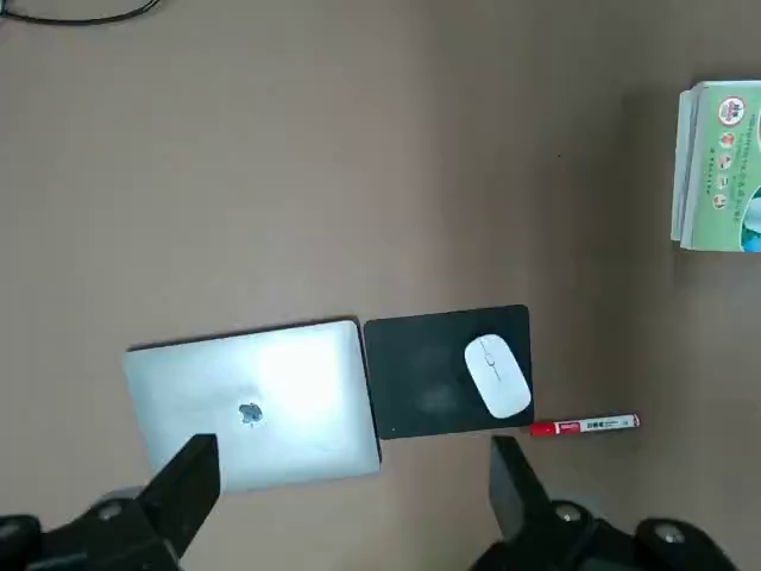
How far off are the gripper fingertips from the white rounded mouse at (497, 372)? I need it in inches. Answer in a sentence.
The Euclidean distance from the gripper fingertips to the white rounded mouse at (497, 372) is 17.3 in.
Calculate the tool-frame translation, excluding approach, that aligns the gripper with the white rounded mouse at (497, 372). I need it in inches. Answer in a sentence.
To center the white rounded mouse at (497, 372) on the tool axis, the gripper moves 5.6 in to the right and 4.0 in down.
